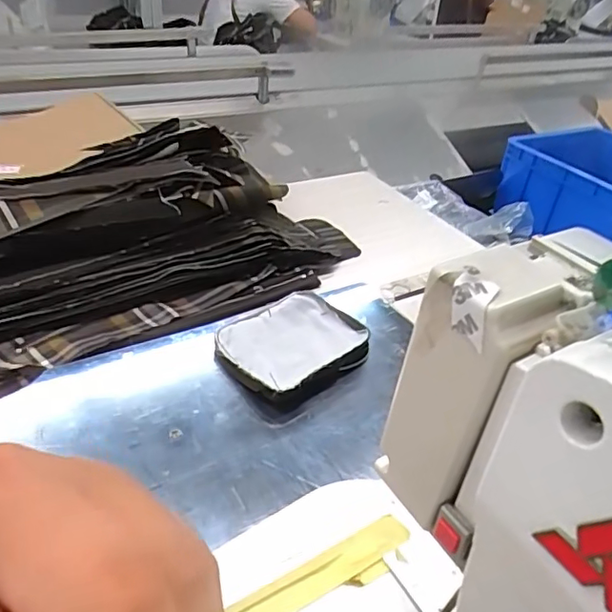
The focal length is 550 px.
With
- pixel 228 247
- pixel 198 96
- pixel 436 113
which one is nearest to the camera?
pixel 228 247

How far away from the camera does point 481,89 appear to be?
1.552 meters

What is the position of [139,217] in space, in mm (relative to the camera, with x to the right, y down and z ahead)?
(-182, -96, 603)

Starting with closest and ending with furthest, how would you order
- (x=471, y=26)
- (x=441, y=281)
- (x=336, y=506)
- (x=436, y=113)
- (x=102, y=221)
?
(x=441, y=281) → (x=336, y=506) → (x=102, y=221) → (x=436, y=113) → (x=471, y=26)

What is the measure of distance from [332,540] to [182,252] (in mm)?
367

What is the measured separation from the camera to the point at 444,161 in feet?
4.524

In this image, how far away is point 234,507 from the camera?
1.323 feet

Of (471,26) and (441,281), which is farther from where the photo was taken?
(471,26)

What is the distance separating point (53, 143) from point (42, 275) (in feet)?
1.997

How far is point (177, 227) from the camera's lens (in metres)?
0.628

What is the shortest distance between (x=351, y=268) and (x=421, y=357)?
0.492 meters

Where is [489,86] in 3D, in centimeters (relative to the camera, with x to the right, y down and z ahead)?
(51.8, -62.0, 155.6)

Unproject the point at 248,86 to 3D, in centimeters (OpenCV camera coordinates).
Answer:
(-12.9, -49.1, 123.3)

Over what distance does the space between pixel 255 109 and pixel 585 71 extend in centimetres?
122.8

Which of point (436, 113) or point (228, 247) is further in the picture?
point (436, 113)

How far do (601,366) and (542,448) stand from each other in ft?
0.116

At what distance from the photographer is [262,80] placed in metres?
1.229

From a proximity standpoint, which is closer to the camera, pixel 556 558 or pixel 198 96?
pixel 556 558

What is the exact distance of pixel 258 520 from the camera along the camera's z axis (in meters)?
0.396

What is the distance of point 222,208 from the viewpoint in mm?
668

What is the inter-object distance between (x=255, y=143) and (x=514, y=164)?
59.8 centimetres

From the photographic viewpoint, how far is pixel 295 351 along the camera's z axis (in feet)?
1.721

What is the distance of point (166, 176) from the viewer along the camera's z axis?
1.976 feet
